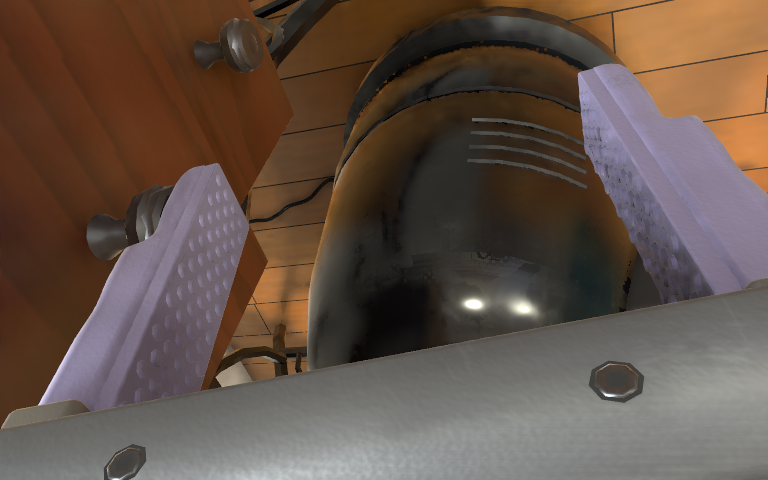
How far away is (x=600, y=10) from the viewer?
0.745 metres

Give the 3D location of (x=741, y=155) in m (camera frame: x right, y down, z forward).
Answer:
(0.469, -0.111, 0.829)

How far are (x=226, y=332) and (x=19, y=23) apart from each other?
10.7cm

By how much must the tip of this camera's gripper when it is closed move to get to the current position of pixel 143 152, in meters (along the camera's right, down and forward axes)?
(-0.071, -0.004, 0.026)

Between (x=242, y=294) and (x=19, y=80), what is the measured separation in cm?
10.1

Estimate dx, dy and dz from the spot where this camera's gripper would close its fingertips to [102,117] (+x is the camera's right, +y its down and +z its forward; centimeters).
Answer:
(-7.7, -1.1, 1.2)

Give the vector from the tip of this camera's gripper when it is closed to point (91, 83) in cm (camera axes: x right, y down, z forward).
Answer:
(-7.8, -2.0, 1.0)

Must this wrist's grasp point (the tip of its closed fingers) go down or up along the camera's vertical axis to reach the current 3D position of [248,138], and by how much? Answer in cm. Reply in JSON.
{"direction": "up", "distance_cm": 2.7}

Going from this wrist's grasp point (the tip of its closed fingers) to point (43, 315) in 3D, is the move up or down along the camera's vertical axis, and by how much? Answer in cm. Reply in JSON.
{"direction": "down", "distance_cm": 3.7}

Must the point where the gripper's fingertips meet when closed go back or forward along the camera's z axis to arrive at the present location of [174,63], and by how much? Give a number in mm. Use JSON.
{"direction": "forward", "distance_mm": 93}

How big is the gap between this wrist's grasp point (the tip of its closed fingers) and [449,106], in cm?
45.6

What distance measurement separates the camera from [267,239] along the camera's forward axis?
107.3cm

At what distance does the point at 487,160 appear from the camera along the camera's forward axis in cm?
51.8

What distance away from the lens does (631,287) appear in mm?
488

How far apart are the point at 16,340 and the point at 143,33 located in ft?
0.314

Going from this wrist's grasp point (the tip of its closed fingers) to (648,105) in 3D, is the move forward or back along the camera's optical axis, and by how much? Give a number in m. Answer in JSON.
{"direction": "back", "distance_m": 0.032}

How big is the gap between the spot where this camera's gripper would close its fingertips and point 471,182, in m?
0.359

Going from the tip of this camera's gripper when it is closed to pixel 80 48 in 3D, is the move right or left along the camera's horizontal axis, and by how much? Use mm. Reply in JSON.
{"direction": "left", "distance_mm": 80}

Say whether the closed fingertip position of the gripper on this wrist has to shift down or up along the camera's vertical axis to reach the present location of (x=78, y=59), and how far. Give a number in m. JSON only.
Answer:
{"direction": "up", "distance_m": 0.025}

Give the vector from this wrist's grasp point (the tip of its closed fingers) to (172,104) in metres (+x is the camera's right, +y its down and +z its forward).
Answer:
(-0.068, -0.021, 0.042)
